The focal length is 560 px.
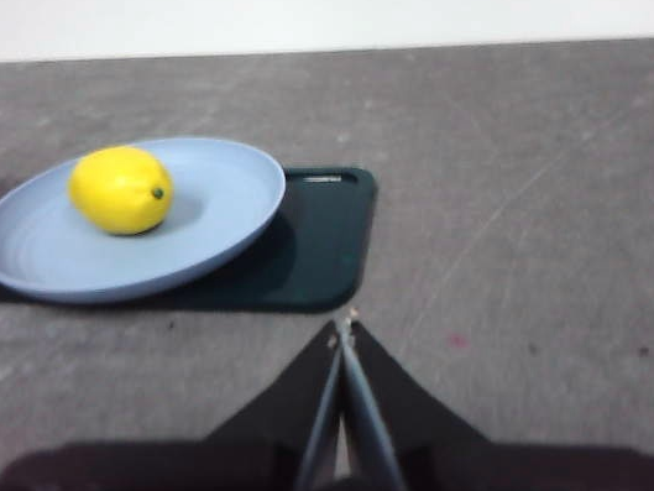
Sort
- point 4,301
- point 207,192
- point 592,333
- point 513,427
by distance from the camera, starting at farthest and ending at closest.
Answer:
point 207,192, point 4,301, point 592,333, point 513,427

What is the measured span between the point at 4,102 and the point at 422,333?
0.600 m

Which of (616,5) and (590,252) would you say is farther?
(616,5)

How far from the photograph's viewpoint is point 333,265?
1.122 ft

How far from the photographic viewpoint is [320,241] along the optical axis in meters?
0.364

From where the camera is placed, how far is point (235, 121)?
558 millimetres

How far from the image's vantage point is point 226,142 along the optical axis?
44.1 centimetres

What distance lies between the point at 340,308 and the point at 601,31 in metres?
0.572

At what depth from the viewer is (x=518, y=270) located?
0.332 metres

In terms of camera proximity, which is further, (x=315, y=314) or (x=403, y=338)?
(x=315, y=314)

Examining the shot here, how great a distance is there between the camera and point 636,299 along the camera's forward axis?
11.92 inches

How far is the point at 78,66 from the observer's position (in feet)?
2.486

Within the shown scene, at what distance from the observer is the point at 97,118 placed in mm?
594

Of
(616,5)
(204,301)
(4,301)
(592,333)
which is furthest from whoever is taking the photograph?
(616,5)

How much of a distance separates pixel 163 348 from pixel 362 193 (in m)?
0.177

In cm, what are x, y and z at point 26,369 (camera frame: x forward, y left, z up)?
(30.3, 15.9, -6.5)

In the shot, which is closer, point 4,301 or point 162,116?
point 4,301

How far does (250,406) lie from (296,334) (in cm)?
21.6

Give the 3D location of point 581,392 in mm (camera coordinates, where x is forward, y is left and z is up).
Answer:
(258, -117, -68)

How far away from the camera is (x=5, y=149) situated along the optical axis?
54.5cm

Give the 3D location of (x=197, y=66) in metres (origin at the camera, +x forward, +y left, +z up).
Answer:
(0.717, 0.167, 0.231)

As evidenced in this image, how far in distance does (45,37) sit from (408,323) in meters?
0.714

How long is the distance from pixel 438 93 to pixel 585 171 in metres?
0.203
